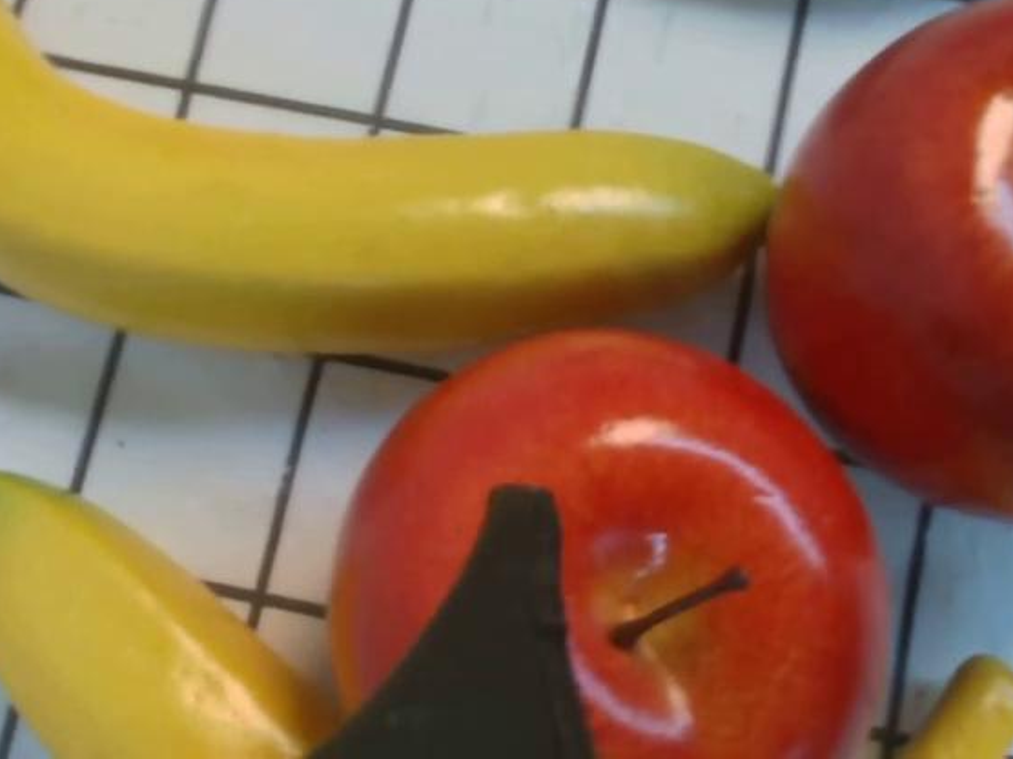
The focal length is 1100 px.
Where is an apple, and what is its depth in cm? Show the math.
Pixel: (726, 599)
Edges: (356, 492), (886, 598)
Size in the image = √((886 − 356)² + (598 − 492)²) = 540 px
Real size ≈ 7.5 cm
Depth = focal length × real size / size in the image = 1100 × 7.5 / 540 = 15.3 cm
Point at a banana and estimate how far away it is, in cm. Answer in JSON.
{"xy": [143, 222], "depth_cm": 18.7}
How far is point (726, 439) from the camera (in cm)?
14.9
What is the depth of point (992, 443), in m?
0.15
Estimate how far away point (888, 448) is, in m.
0.17
